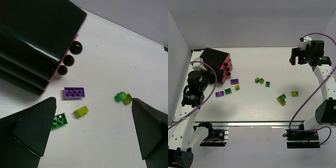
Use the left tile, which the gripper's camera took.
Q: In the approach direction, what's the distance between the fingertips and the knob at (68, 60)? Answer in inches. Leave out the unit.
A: 7.3
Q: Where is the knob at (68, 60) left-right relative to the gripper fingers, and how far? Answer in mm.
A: left 70
